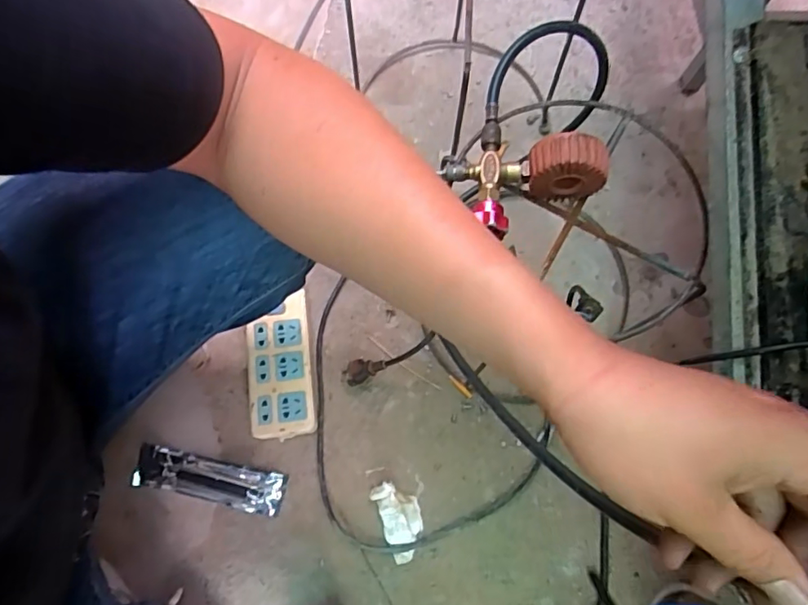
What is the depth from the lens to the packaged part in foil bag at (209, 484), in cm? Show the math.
Opposite edges: (137, 462), (284, 496)
True size across the line of sight ≈ 18.3 cm
Apparent size = √((284 - 137)² + (496 - 462)²) = 151 px
Focal length ≈ 540 px
Distance from the camera = focal length · true size / apparent size = 540 · 18.3 / 151 = 65.4 cm
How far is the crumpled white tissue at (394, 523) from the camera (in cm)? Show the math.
Opposite edges: (381, 482), (411, 560)
True size across the line of sight ≈ 9.9 cm
Apparent size = √((411 - 381)² + (560 - 482)²) = 84 px
Distance from the camera = focal length · true size / apparent size = 540 · 9.9 / 84 = 63.6 cm
